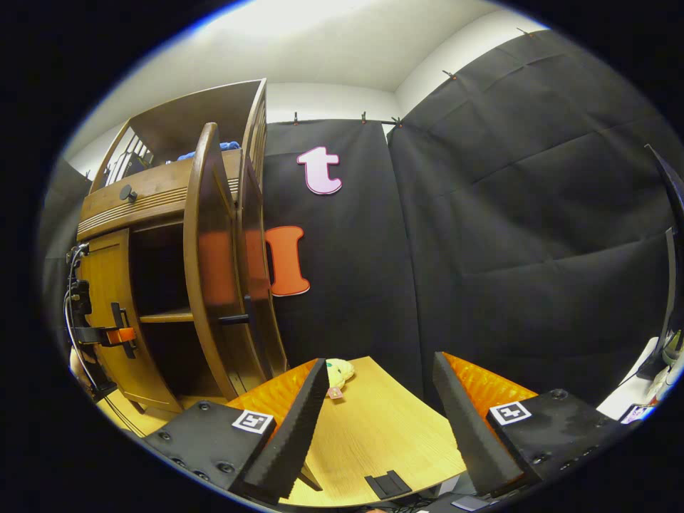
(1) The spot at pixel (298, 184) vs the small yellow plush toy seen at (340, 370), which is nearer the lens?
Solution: the small yellow plush toy seen at (340, 370)
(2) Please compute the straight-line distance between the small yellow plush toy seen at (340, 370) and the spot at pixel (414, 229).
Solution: about 790 mm
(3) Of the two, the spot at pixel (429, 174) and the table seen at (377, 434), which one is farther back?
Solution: the spot at pixel (429, 174)
